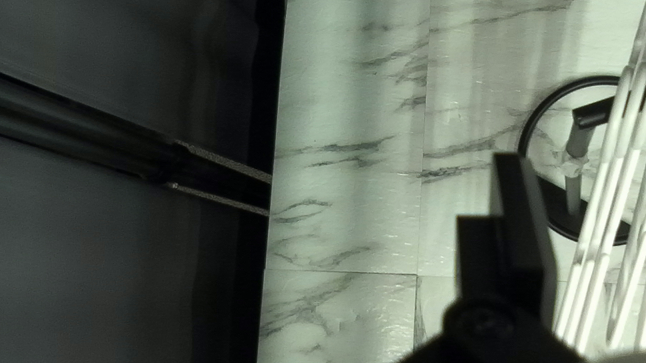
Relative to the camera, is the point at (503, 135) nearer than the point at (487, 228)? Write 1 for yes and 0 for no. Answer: 0
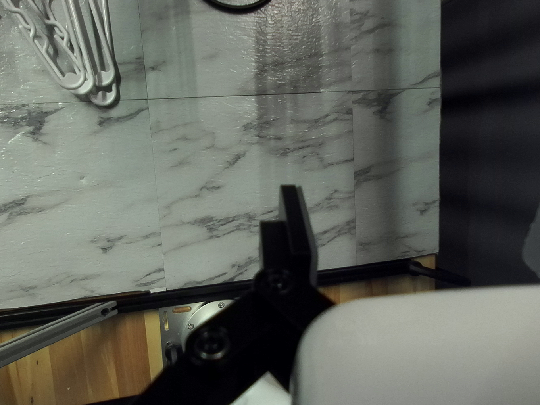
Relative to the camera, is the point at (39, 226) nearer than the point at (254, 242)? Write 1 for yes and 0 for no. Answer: 1
